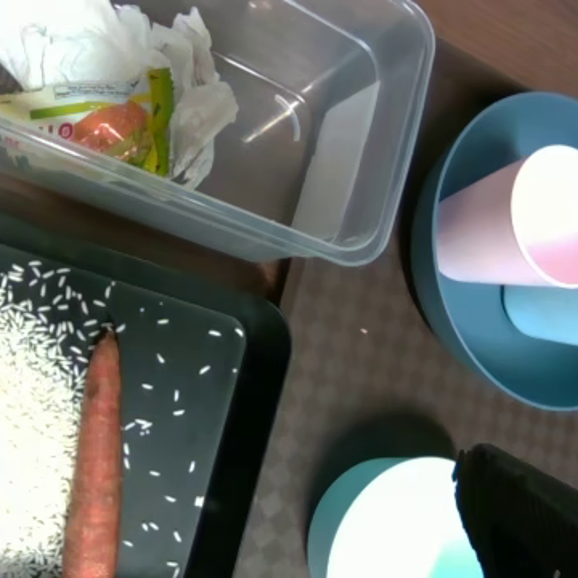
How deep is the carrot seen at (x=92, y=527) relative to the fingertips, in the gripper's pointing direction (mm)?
about 104 millimetres
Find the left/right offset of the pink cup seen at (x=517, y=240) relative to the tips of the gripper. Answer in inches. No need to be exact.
right: 6 inches
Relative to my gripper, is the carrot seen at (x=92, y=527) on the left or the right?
left
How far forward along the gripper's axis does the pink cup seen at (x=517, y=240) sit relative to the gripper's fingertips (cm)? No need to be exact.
about 18 centimetres
